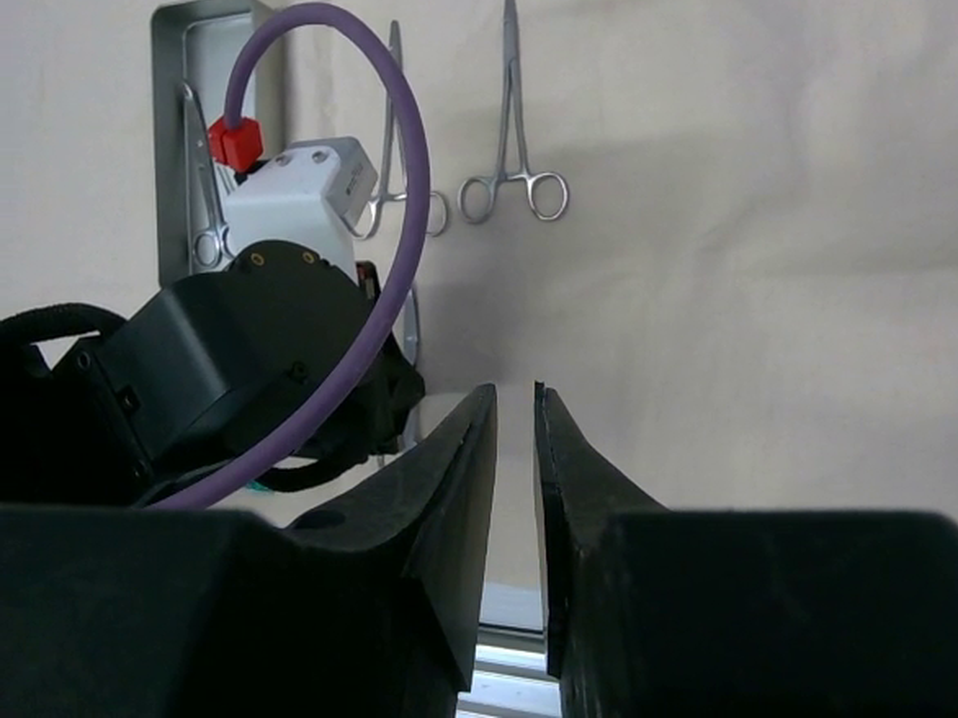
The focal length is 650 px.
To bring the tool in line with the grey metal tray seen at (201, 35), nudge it left.
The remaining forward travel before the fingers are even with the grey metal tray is 36.9 centimetres.
